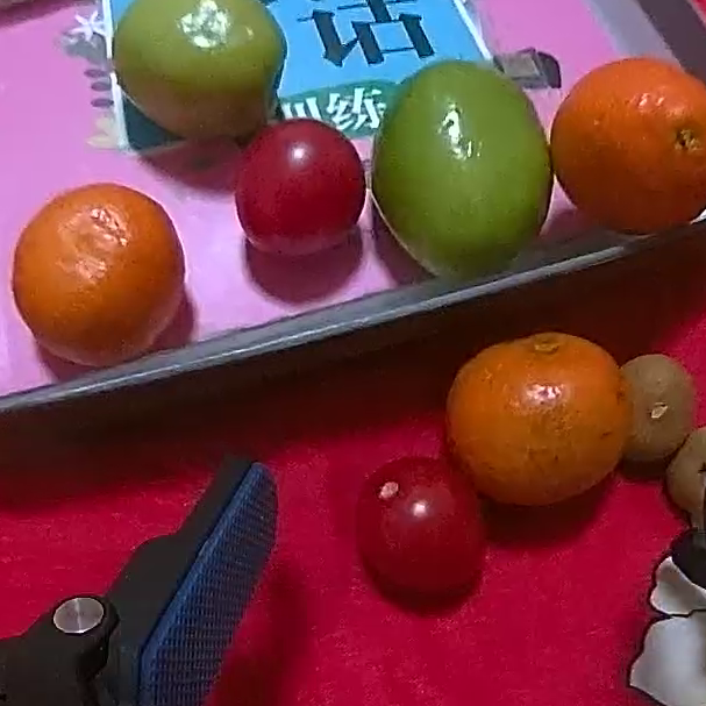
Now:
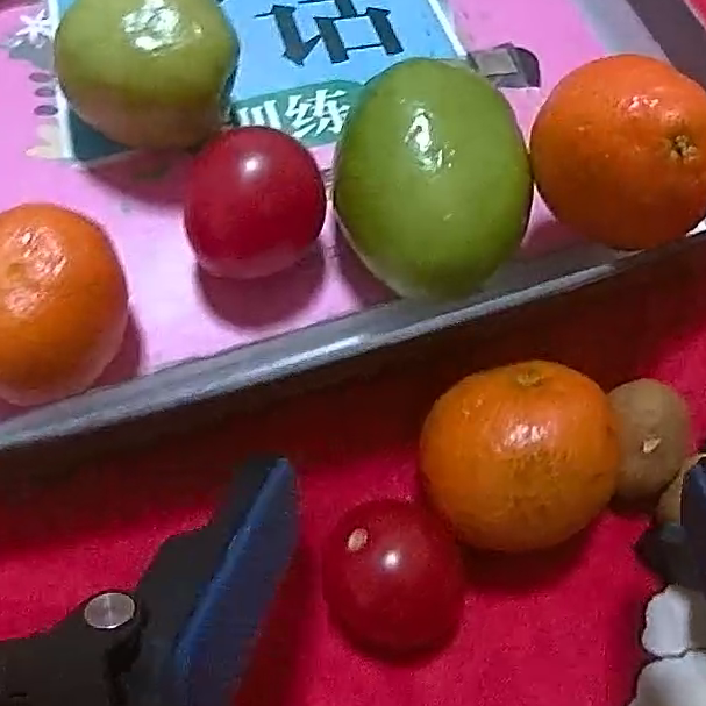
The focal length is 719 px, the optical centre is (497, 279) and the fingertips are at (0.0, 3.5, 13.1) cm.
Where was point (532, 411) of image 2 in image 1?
[548, 374]
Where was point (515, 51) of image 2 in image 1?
[538, 56]
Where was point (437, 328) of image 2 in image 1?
[463, 300]
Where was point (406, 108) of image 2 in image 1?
[438, 105]
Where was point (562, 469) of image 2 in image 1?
[573, 424]
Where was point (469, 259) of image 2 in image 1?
[493, 242]
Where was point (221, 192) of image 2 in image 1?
[270, 178]
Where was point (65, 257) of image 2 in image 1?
[130, 231]
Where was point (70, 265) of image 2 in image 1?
[134, 238]
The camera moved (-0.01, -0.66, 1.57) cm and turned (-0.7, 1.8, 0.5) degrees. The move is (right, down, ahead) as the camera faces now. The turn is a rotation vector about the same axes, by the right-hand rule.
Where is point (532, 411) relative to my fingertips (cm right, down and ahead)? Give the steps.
Match in image 1: (548, 374)
Lens distortion: small
With the camera's turn undone = (548, 374) rotated by (0.7, -1.8, -0.5) degrees = (526, 365)
Parallax in y = 365 - 411 = -46 px
Pixels from centre = 365 - 279 = 86 px
Depth = (focal length * move down - pixels from centre * move ahead) / parallax = (719 * (-0.66) - 86 * 1.57) / (-46) = (-474.54 - 135.02) / (-46) = -609.56 / (-46) = 13.3 cm
Right of the camera = (x - centre x) * depth / focal length = (532 - 497) * 13.3 / 719 = 0.6 cm
Down from the camera = (y - centre y) * depth / focal length = (411 - 279) * 13.3 / 719 = 2.4 cm
Offset = (right, down, depth) - fingertips = (0.6, 2.4, 13.3) - (0.0, 3.5, 13.1) = (0.6, -1.1, 0.2) cm
Is that point where the fingertips would close? yes
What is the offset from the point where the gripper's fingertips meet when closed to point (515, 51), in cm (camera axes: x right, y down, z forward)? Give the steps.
Match in image 1: (538, 56)
Lens distortion: small
With the camera's turn undone = (538, 56) rotated by (0.7, -1.8, -0.5) degrees = (513, 46)
Parallax in y = 46 - 51 = -5 px, too small to triangulate
Estimated depth ~ 21.1 cm
Right of the camera ~ 0.6 cm
Down from the camera ~ -6.9 cm
Offset = (right, down, depth) - fingertips = (0.6, -6.9, 21.1) - (0.0, 3.5, 13.1) = (0.6, -10.4, 8.0) cm
Is that point where the fingertips would close? no
